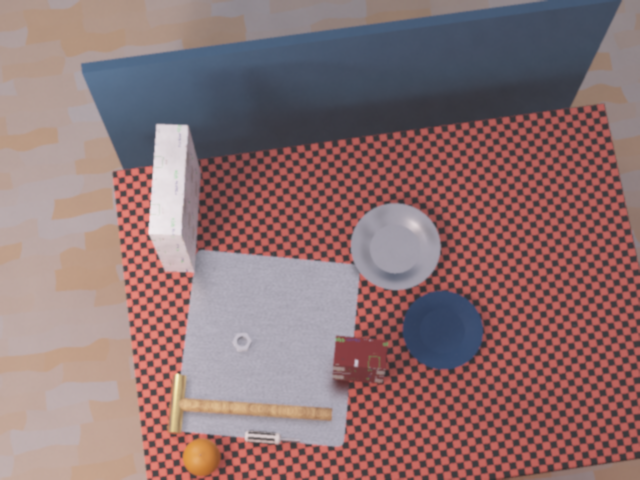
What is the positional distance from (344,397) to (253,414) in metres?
0.178

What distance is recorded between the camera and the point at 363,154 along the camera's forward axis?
282.5 centimetres

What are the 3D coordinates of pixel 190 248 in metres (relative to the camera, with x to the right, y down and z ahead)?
(-0.245, 0.016, 2.664)

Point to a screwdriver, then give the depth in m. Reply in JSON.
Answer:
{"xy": [266, 437], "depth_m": 2.652}

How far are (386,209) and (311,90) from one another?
0.301 meters

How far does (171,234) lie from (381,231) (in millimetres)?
478

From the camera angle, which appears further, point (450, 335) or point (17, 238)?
point (17, 238)

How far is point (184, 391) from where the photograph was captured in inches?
105.47

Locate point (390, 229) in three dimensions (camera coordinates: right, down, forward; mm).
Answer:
(139, -21, 2779)

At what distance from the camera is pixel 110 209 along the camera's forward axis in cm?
344.0

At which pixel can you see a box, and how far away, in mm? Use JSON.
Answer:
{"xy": [359, 359], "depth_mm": 2550}

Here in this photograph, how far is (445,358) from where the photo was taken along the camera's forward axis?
8.874 ft

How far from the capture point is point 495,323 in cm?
273.3

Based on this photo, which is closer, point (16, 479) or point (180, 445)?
point (180, 445)

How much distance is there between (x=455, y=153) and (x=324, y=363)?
1.646 ft

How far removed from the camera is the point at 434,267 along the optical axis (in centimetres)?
273.9

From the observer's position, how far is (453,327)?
2.727 meters

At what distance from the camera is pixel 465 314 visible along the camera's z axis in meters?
2.728

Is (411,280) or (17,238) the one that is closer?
(411,280)
